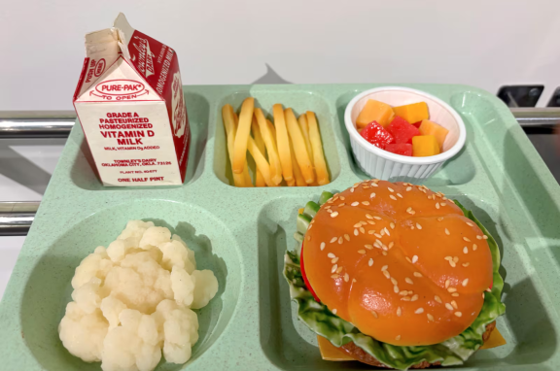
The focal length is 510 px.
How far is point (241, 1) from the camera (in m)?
0.409
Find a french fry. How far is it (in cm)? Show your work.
Position in the image: (231, 139)
Edge pixels: (227, 104), (238, 185)
Size in pixels = √((238 − 227)² + (185 − 104)²) = 82 px
Real size ≈ 6.1 cm
Depth = focal length × real size ÷ size in pixels = 510 × 6.1 ÷ 82 = 37.9 cm
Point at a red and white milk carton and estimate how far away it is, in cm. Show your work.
Position in the image: (132, 109)
Edge pixels: (115, 19), (150, 185)
Size in pixels = √((150 − 115)² + (185 − 19)²) = 170 px
Real size ≈ 9.9 cm
Depth = focal length × real size ÷ size in pixels = 510 × 9.9 ÷ 170 = 29.7 cm
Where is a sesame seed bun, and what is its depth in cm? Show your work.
Position in the image: (398, 262)
Edge pixels: (310, 227), (483, 299)
Size in pixels = √((483 − 310)² + (299 − 227)²) = 187 px
Real size ≈ 9.6 cm
Depth = focal length × real size ÷ size in pixels = 510 × 9.6 ÷ 187 = 26.2 cm
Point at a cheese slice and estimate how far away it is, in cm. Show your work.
Position in the image: (342, 355)
Edge pixels: (319, 350), (504, 340)
Size in pixels = √((504 − 319)² + (350 − 340)²) = 185 px
Real size ≈ 10.2 cm
Depth = focal length × real size ÷ size in pixels = 510 × 10.2 ÷ 185 = 28.1 cm
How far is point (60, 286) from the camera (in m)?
0.301
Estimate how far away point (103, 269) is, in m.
0.285
